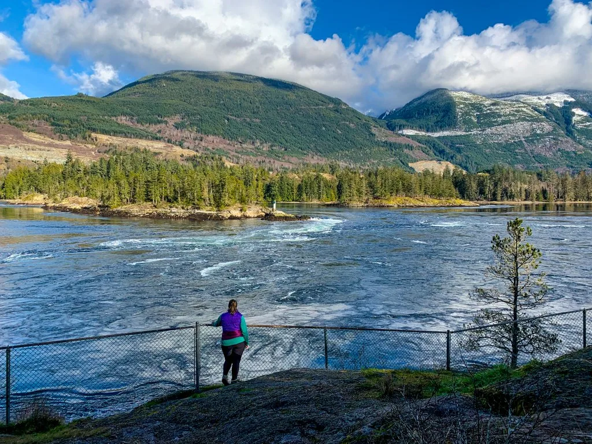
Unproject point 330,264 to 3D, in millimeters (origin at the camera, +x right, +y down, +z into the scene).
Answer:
(3034, 3686, 35906)

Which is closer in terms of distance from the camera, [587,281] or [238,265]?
[587,281]

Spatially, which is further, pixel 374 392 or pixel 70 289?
pixel 70 289

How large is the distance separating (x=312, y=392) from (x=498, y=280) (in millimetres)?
24125

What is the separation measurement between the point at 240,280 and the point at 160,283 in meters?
5.38

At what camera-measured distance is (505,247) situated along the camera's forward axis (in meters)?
16.7

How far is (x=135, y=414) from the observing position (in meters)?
9.09

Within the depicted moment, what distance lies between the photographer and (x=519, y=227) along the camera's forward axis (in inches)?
672

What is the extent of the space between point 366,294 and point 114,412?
17.0 meters

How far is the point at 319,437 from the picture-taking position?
19.9ft

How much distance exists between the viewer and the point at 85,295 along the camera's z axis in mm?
25000

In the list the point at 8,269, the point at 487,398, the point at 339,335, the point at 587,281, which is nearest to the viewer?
the point at 487,398

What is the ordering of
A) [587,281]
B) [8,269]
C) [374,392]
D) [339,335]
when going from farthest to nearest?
[8,269] → [587,281] → [339,335] → [374,392]

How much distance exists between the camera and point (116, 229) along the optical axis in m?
66.2

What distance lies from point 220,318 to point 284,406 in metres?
4.34

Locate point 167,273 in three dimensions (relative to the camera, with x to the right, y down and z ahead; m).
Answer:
(-9.74, 3.89, 31.47)

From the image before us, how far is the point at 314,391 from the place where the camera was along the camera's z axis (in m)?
8.80

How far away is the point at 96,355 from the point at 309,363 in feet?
26.8

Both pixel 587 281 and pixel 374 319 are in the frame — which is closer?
pixel 374 319

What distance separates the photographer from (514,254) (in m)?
16.3

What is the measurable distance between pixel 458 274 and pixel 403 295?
26.0 feet

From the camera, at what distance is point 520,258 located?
681 inches

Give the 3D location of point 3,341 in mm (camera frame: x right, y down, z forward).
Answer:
(-12216, 5004, 17266)
